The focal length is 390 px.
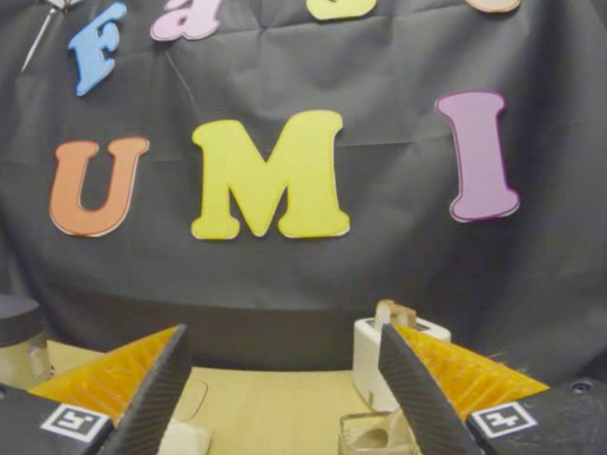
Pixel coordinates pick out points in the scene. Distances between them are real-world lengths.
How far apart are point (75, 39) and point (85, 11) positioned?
170 mm

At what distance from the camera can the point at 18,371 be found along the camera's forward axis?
418mm

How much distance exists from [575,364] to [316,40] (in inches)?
44.19

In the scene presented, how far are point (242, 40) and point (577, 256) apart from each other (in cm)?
105.6

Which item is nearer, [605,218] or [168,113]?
[605,218]

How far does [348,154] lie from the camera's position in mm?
842

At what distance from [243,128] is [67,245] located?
2.074ft

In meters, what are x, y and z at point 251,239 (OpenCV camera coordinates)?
(-0.115, 0.031, 0.865)

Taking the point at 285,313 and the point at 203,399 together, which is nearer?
the point at 203,399

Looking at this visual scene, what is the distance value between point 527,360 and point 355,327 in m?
0.434

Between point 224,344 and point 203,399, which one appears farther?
point 224,344

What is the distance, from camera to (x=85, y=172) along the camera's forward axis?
38.50 inches

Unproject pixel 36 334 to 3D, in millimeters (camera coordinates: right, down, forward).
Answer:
(-418, 209, 487)

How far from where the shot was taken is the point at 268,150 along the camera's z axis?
2.889 feet

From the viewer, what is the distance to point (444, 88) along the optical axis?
0.810 metres

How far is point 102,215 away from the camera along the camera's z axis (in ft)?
3.109

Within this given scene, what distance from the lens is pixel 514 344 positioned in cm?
75.9

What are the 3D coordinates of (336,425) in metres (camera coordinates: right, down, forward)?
(0.061, 0.385, 0.579)

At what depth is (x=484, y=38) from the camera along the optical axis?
0.789 m

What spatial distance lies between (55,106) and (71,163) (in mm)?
313

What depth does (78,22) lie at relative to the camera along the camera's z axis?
3.647 feet
